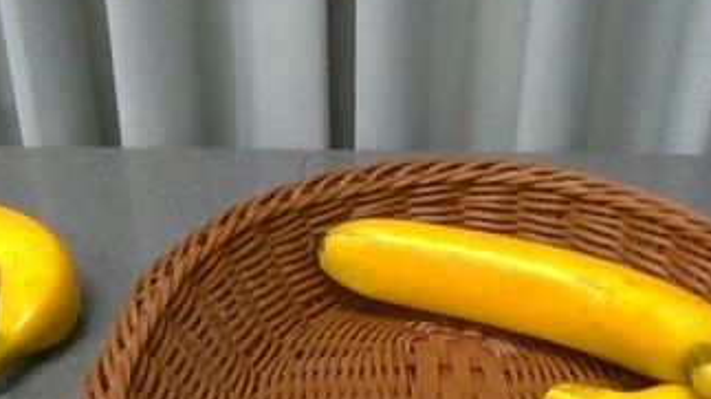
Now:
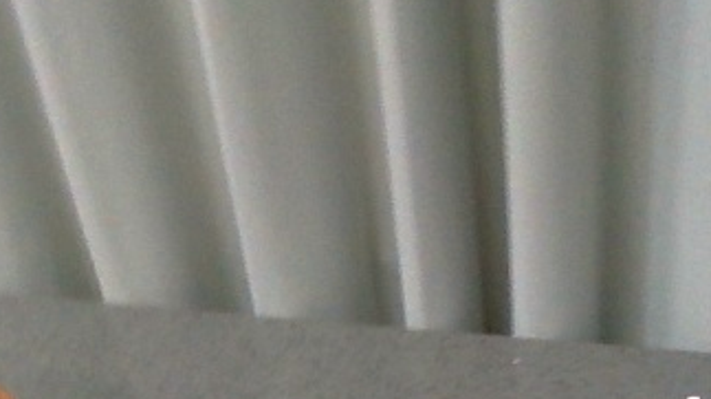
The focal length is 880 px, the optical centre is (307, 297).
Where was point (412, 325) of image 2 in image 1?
[29, 143]
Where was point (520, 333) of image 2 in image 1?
[127, 144]
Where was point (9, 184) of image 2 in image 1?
out of view
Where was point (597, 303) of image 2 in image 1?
[192, 115]
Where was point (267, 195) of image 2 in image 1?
out of view
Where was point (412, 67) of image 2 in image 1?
out of view
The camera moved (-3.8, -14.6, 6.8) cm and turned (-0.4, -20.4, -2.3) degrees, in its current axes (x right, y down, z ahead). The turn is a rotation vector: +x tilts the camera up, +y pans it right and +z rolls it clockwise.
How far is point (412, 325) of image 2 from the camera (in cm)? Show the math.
Same point in image 1: (29, 143)
Lens distortion: small
Corrected for the turn = (29, 143) rotated by (0.4, 20.4, 2.3) degrees = (357, 139)
Parallax in y = 139 − 325 = -186 px
Pixels from centre = 139 − 297 = -158 px
Depth = (focal length × move down − pixels from centre × move ahead) ÷ parallax = (880 × (-14.6) − (-158) × 6.8) ÷ (-186) = (-12848 − (-1074.4)) ÷ (-186) = -11773.6 ÷ (-186) = 63.3 cm
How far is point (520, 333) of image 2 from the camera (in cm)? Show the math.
Same point in image 1: (127, 144)
Lens distortion: small
Corrected for the turn = (127, 144) rotated by (0.4, 20.4, 2.3) degrees = (450, 138)
Parallax in y = 138 − 333 = -195 px
Pixels from centre = 138 − 297 = -159 px
Depth = (focal length × move down − pixels from centre × move ahead) ÷ parallax = (880 × (-14.6) − (-159) × 6.8) ÷ (-195) = (-12848 − (-1081.2)) ÷ (-195) = -11766.8 ÷ (-195) = 60.3 cm
